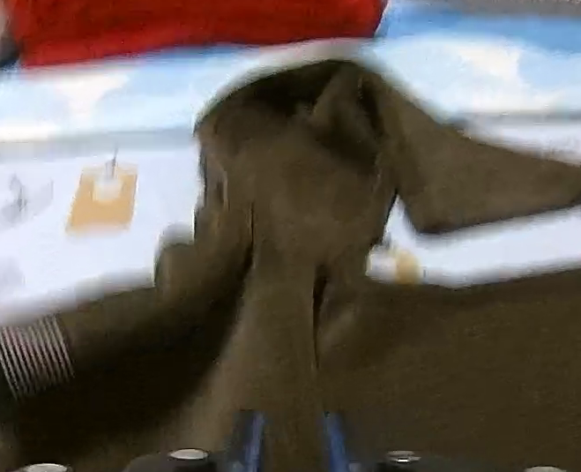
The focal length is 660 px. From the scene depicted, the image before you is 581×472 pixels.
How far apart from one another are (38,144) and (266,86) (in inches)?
10.79

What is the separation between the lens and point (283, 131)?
0.688 meters

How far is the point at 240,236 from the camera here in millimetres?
435

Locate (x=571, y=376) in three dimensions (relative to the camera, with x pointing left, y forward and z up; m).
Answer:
(-0.181, 0.390, -0.089)

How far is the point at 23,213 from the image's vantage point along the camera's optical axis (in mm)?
589

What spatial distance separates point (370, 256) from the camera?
20.31 inches

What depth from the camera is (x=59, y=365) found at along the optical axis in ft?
0.994

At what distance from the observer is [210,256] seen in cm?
39.5

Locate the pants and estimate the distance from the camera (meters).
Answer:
[580, 373], 0.392 meters

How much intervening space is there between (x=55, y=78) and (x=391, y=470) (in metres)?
0.936

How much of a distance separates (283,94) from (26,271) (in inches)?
13.45

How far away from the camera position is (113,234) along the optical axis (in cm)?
55.6

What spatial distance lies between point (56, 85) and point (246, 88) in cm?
34.4

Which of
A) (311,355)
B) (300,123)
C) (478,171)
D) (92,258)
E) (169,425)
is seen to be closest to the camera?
(169,425)

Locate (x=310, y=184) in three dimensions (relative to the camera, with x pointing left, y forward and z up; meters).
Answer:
(-0.018, 0.591, 0.046)

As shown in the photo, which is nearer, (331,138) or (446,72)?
(331,138)

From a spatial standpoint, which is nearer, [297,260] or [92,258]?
[297,260]

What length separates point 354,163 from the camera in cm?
63.0
